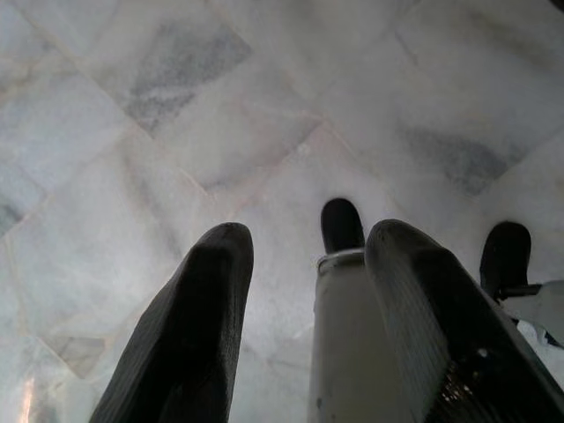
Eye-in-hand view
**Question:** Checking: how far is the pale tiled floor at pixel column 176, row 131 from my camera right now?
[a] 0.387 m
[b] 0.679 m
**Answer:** [b] 0.679 m

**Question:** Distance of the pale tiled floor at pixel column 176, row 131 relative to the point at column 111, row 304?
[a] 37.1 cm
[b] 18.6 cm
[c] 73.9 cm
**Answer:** [a] 37.1 cm

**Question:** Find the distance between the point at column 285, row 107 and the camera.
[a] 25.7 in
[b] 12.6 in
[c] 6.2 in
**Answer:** [a] 25.7 in

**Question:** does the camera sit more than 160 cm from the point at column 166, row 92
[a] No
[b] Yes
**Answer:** [a] No

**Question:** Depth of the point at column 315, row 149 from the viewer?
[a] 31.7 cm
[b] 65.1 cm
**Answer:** [b] 65.1 cm

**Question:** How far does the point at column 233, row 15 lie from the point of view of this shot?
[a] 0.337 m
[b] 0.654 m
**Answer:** [b] 0.654 m

